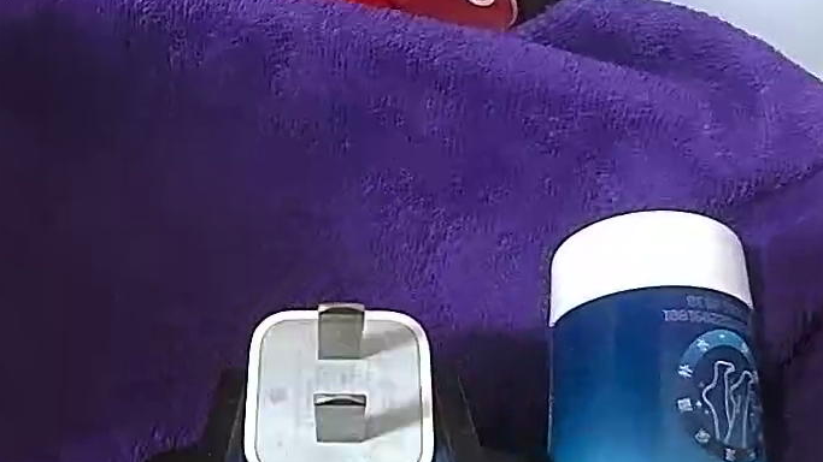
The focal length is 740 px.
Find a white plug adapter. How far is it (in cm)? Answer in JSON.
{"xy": [339, 443], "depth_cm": 9.7}
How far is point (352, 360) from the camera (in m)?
0.104
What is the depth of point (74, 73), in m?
0.163
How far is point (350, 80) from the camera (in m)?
0.142
